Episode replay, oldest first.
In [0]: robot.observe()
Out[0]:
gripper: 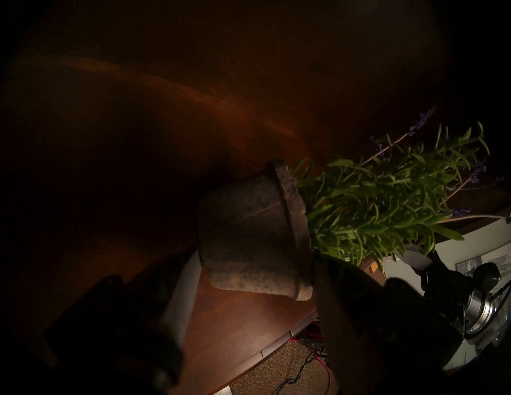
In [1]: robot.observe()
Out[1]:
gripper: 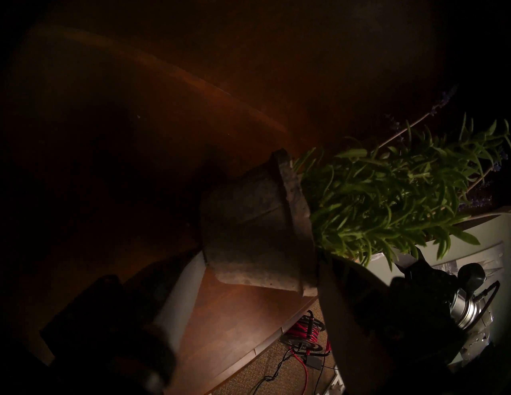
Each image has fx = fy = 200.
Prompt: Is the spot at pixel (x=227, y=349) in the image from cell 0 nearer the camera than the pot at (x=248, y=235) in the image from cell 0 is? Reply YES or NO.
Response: NO

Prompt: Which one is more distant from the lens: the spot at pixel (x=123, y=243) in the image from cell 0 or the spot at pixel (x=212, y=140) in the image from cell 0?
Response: spot at pixel (x=212, y=140) in the image from cell 0

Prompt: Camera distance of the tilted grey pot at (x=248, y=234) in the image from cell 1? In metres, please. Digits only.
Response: 0.104

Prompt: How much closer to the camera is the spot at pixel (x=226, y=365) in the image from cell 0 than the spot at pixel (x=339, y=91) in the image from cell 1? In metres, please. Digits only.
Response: 0.159

